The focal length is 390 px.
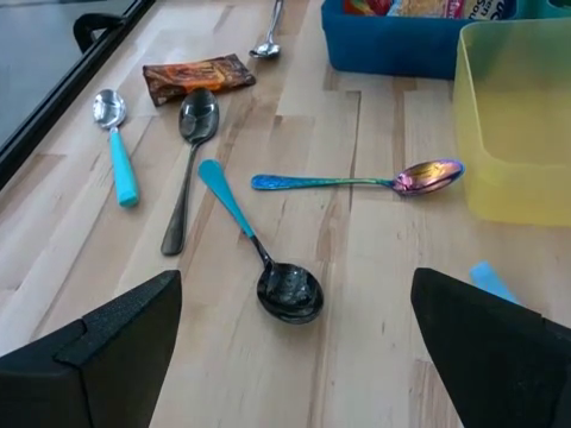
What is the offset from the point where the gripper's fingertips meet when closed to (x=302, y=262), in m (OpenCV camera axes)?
(0.009, 0.017, 0.186)

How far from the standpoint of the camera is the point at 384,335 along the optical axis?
0.835 feet

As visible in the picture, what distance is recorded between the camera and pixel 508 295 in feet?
0.826

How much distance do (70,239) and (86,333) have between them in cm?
30.9

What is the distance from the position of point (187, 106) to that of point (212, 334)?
244 millimetres

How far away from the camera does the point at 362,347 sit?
0.822 feet

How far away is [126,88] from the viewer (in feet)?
1.581

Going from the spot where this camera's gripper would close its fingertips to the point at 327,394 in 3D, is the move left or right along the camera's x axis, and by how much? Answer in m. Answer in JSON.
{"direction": "right", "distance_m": 0.022}

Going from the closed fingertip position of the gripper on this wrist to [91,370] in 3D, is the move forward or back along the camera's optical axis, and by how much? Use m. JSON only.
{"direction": "back", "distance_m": 0.050}

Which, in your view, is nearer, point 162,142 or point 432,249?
point 432,249

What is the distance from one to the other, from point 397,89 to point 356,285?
0.790 ft

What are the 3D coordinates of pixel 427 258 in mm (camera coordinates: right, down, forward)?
(103, 33, 288)

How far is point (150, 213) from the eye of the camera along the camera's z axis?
343 millimetres

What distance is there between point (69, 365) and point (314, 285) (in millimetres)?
212

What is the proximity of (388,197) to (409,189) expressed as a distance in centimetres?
1.8

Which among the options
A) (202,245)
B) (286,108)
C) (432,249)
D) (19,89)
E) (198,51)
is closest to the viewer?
(432,249)

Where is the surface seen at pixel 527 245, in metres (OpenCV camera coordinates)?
(0.174, 0.023, 0.286)

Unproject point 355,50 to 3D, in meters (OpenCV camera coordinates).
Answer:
(0.076, -0.179, 0.428)

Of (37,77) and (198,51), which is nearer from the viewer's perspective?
(198,51)

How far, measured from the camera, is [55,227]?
34.3cm

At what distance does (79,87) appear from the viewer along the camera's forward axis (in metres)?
0.491

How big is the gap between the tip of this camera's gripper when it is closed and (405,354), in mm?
168

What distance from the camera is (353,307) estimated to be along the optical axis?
26.9 cm

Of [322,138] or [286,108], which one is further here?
[286,108]

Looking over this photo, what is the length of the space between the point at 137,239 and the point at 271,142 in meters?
0.160

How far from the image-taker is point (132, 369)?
0.075m

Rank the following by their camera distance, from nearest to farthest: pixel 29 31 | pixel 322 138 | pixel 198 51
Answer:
pixel 322 138
pixel 198 51
pixel 29 31
